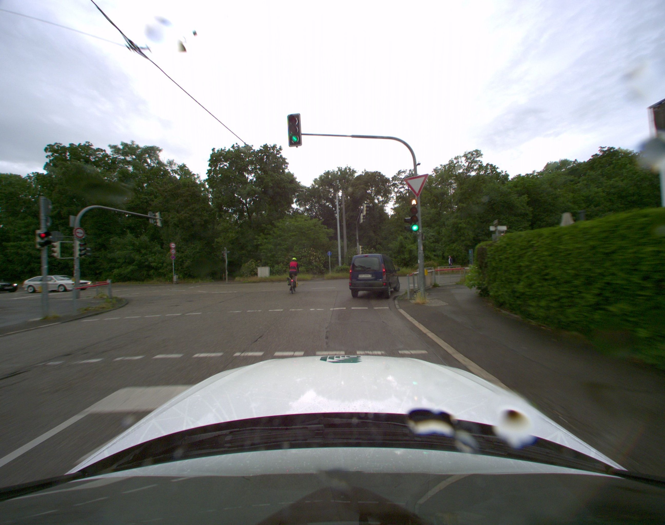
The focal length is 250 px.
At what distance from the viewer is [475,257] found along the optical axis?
8.52 m

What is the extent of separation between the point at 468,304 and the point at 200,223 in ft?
115

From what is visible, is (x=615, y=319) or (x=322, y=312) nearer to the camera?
(x=615, y=319)

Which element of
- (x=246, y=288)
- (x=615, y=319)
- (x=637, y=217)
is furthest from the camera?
(x=246, y=288)

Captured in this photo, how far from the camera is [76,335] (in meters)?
6.12

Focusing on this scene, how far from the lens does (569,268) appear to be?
4099mm

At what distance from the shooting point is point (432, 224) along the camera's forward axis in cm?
3908

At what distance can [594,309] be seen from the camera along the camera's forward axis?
3.77 metres

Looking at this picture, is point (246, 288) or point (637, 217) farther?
point (246, 288)

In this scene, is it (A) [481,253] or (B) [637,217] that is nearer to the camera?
(B) [637,217]

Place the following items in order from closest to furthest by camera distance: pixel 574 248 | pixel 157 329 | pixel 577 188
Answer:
pixel 574 248
pixel 157 329
pixel 577 188

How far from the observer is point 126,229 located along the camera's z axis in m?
42.2

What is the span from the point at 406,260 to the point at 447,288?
778 inches

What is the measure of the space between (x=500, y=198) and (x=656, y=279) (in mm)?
33781

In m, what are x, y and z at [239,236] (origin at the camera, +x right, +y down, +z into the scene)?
(-12.38, -3.06, 31.44)

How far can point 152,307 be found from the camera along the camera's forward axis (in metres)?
10.5

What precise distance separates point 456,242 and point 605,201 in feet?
72.8

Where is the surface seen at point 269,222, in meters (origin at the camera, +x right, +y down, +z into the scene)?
(-9.89, -5.52, 36.31)

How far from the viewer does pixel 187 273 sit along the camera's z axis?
3179 centimetres

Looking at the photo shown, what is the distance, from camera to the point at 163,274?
30.9m

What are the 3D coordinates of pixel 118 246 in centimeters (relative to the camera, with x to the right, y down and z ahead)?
(-2681, -169, 3049)

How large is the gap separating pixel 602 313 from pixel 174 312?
1095 cm

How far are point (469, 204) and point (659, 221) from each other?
30275 millimetres
